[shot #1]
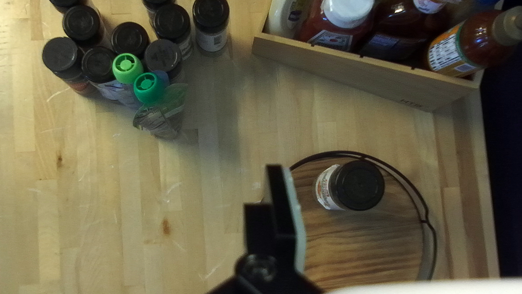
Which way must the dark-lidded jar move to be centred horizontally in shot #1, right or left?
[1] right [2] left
1

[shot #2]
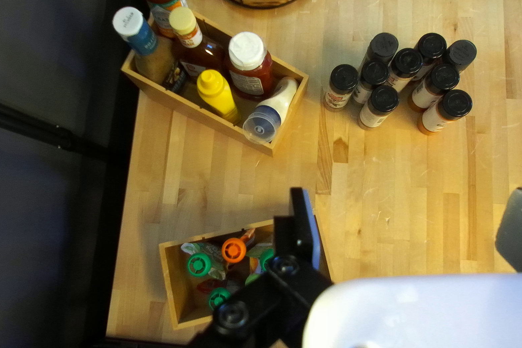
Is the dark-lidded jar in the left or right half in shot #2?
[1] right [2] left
1

